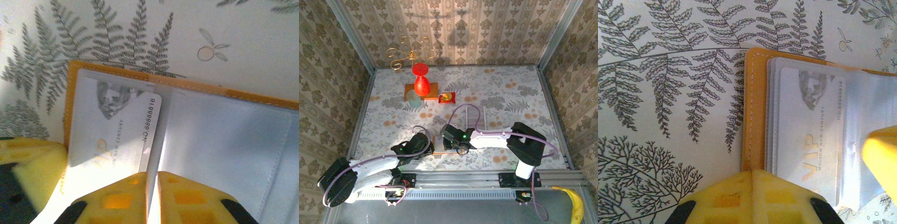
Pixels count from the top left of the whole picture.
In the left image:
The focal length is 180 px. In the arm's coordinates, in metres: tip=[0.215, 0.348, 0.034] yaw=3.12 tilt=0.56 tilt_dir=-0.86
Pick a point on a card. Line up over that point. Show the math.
Card: at (109, 128)
Going straight down, the gripper lands at: (162, 171)
Gap right in the picture ≈ -0.032 m
Gap up in the picture ≈ 0.025 m
Picture right, in the arm's axes = (cos(yaw), sin(yaw)) = (cos(3.12), sin(3.12)) = (-1.000, 0.022)
Picture up, in the arm's axes = (-sin(yaw), cos(yaw)) = (-0.022, -1.000)
Move = gap right * picture right + gap up * picture up = -0.032 * (-1.000, 0.022) + 0.025 * (-0.022, -1.000) = (0.031, -0.026) m
New position = tip + move = (0.215, 0.348) + (0.031, -0.026) = (0.246, 0.322) m
Length of the move = sqrt(0.031^2 + (-0.026)^2) = 0.040 m
Lined up before the move (within 0.02 m)? 0.040 >= 0.02, so no
